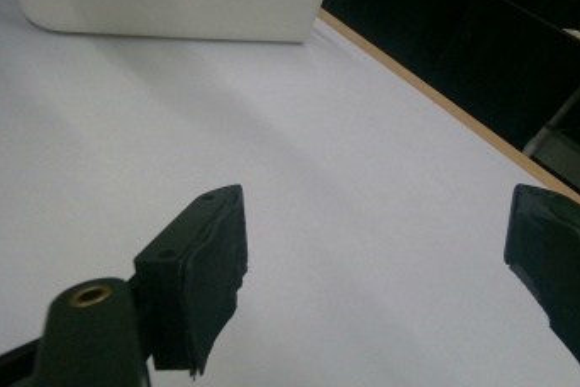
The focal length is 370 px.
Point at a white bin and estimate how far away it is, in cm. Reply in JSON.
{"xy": [167, 9], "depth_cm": 30.6}
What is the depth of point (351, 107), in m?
0.364
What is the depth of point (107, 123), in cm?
22.5
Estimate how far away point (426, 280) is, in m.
0.228
